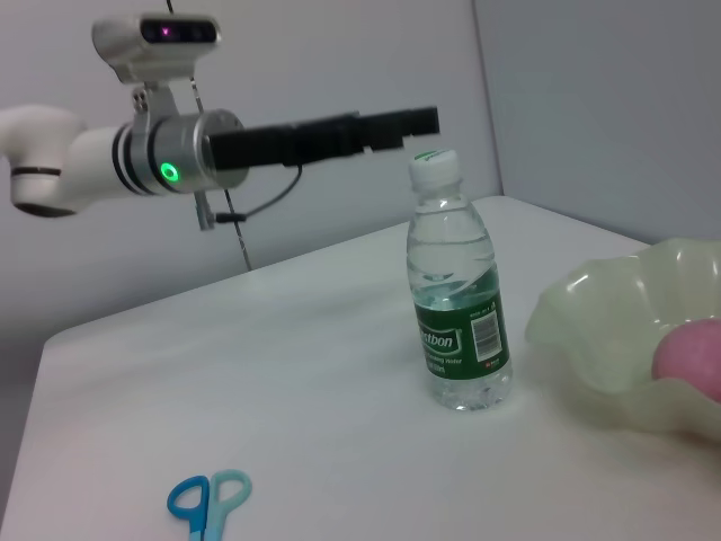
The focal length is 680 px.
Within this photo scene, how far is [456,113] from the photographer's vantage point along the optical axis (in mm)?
880

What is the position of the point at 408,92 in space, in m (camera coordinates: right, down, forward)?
(0.051, -0.225, 0.859)

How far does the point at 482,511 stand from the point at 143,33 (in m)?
0.360

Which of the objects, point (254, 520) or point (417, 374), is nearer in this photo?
point (254, 520)

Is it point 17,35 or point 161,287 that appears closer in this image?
point 17,35

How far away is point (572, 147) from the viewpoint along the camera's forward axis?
74.9 cm

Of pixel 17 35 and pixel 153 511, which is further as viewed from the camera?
pixel 17 35

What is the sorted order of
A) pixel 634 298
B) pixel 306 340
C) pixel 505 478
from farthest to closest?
pixel 306 340 → pixel 634 298 → pixel 505 478

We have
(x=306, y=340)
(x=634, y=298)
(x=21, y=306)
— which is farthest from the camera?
(x=21, y=306)

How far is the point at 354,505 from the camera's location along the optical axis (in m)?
0.415

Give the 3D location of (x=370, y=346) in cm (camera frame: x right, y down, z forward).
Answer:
(0.2, 6.5, 59.9)

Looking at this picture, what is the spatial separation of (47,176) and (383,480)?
33.4cm

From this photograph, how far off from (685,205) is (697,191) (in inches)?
0.86

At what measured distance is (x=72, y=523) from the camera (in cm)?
45.6

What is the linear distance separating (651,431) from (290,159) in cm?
27.9

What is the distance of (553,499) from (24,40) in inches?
26.44

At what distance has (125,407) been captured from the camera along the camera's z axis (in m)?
0.590

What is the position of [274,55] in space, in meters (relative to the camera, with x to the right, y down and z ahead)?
(-0.111, -0.256, 0.812)

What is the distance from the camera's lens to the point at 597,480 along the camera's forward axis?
392 mm

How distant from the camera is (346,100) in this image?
2.777 feet

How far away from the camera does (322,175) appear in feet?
2.863

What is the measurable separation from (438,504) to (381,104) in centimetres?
57.3

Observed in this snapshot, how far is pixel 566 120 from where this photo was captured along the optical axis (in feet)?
2.438
